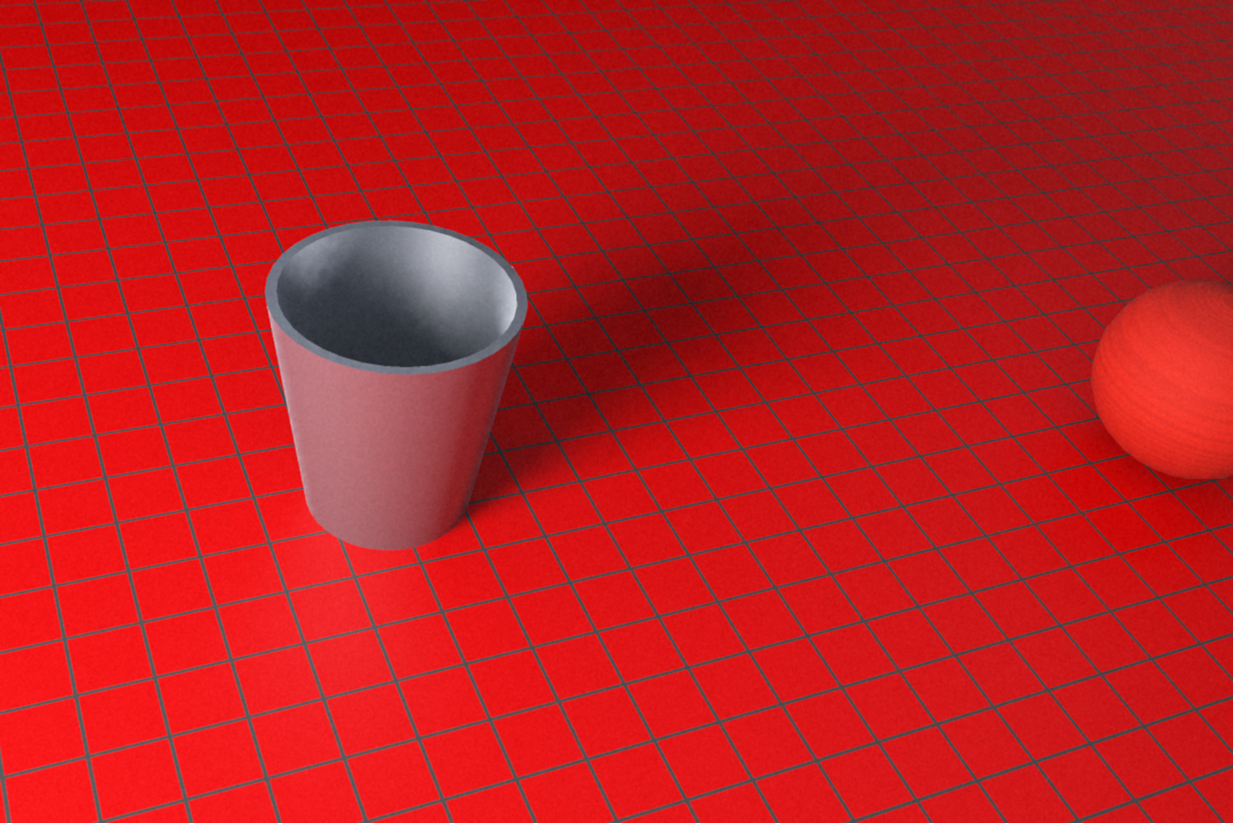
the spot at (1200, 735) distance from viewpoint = 41.3 centimetres.
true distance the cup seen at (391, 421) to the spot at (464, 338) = 5.7 centimetres.
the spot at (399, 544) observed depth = 42.2 centimetres.
